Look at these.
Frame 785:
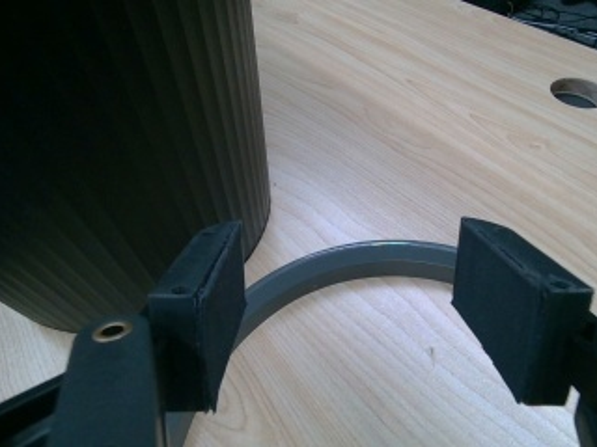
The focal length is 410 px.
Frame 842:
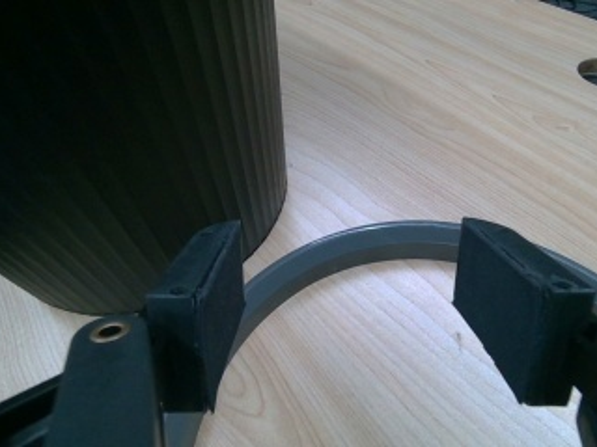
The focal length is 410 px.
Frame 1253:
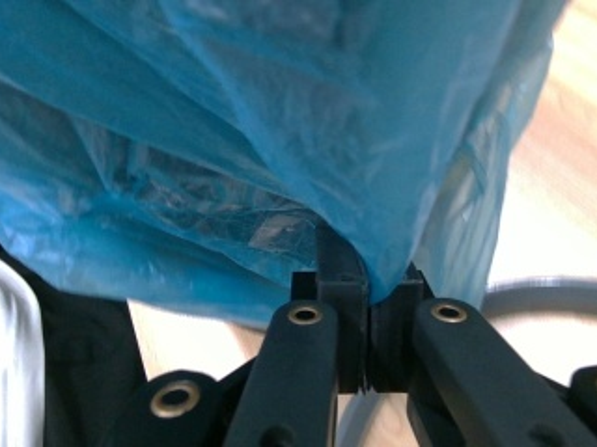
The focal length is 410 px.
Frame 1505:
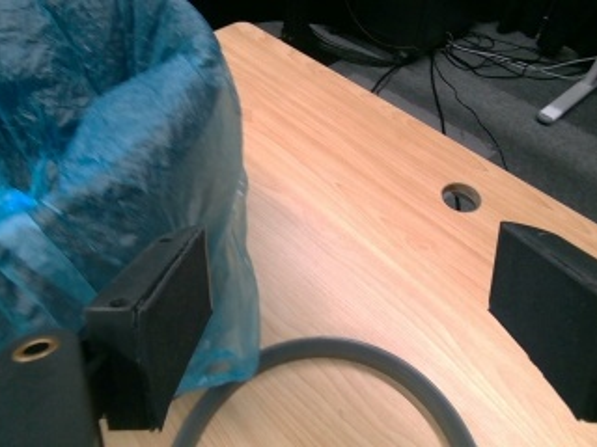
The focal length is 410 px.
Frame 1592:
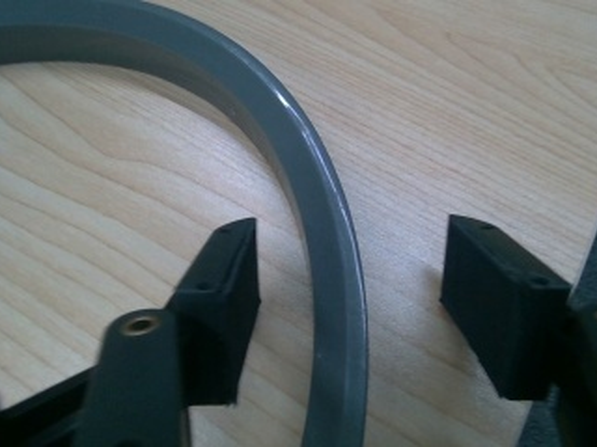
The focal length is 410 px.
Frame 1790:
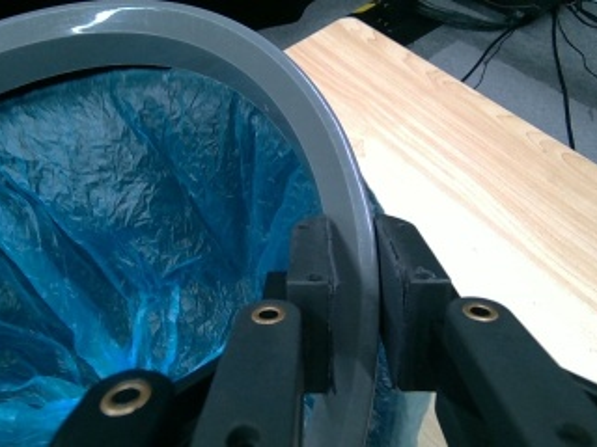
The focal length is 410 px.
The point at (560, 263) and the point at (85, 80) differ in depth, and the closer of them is the point at (85, 80).
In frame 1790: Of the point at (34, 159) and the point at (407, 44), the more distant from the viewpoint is the point at (407, 44).
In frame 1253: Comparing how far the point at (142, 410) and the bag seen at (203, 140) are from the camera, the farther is the bag seen at (203, 140).
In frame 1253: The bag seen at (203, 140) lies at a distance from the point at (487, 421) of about 7.3 centimeters.
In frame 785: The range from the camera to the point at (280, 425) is 20.6 centimeters.
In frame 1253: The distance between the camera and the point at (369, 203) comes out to 8.6 centimeters.
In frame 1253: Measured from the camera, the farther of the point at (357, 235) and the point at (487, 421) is the point at (357, 235).
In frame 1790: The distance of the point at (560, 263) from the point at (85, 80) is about 42.2 centimeters.
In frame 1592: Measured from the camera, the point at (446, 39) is 15.5 centimeters away.
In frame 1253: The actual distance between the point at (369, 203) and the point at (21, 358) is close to 31.0 centimeters.
